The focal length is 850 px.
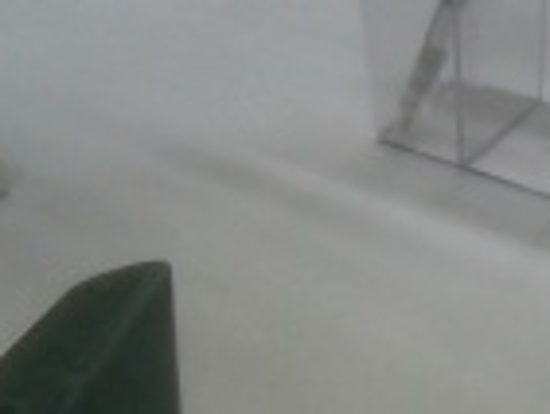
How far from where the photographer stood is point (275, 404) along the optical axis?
0.23m

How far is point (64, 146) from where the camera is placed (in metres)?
0.37

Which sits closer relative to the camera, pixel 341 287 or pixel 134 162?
pixel 341 287

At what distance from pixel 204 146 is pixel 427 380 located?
158 millimetres

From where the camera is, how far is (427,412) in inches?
8.72

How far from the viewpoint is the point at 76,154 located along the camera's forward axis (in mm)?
361

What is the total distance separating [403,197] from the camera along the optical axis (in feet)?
0.99

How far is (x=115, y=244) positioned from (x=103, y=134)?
81 millimetres

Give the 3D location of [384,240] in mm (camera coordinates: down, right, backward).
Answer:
(11, 38, -285)

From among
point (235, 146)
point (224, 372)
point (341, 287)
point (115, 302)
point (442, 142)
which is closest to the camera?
point (115, 302)

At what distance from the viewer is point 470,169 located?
1.004 ft

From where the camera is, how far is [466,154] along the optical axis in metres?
0.30

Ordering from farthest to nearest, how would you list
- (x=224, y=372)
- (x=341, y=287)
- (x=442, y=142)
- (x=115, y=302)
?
1. (x=442, y=142)
2. (x=341, y=287)
3. (x=224, y=372)
4. (x=115, y=302)

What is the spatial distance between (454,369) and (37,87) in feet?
0.87

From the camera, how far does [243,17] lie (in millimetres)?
451

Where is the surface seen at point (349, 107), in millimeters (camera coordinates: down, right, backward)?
(-42, 32, -360)

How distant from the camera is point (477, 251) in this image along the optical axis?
27.2 centimetres

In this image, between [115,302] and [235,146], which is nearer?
[115,302]

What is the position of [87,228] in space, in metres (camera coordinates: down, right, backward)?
(0.008, -0.067, -0.317)

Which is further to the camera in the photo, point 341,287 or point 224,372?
point 341,287

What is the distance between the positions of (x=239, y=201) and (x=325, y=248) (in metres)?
0.05

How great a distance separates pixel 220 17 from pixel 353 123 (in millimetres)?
136
